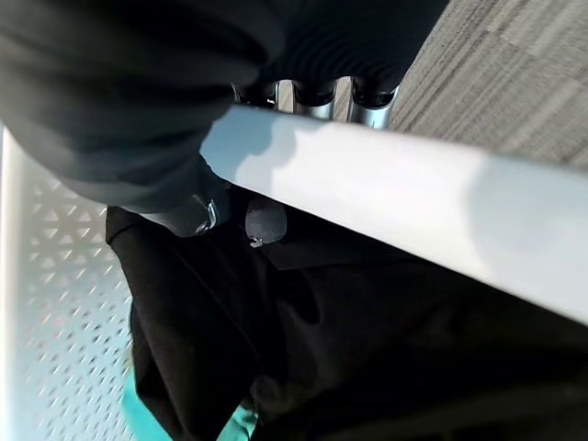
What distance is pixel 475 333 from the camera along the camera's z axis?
0.137 m

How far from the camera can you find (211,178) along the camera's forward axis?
0.112 metres

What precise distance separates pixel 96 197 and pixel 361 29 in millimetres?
83

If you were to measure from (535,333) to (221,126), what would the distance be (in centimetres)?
16.1

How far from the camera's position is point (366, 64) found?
0.258ft

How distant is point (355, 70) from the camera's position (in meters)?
0.081

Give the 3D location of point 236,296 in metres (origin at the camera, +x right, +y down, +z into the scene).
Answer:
(-0.023, 0.033, 0.152)

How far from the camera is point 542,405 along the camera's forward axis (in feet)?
0.462

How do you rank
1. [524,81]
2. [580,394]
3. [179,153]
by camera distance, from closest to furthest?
1. [179,153]
2. [580,394]
3. [524,81]

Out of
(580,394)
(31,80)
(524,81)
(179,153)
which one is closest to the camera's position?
(31,80)

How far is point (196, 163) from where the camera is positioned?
0.092 m

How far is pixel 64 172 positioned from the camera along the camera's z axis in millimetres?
75

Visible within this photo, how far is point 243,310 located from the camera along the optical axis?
153mm

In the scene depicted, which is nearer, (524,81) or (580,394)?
(580,394)

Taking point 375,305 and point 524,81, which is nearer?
point 375,305

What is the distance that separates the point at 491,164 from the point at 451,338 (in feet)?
0.337

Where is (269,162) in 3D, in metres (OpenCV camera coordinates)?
(-0.003, -0.024, 0.095)

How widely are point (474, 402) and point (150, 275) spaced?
7.17 inches

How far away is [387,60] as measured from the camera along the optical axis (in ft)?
0.256

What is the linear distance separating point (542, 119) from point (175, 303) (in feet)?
2.211

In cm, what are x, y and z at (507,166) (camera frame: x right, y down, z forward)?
(4.8, -1.4, 6.2)

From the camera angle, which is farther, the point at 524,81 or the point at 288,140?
the point at 524,81
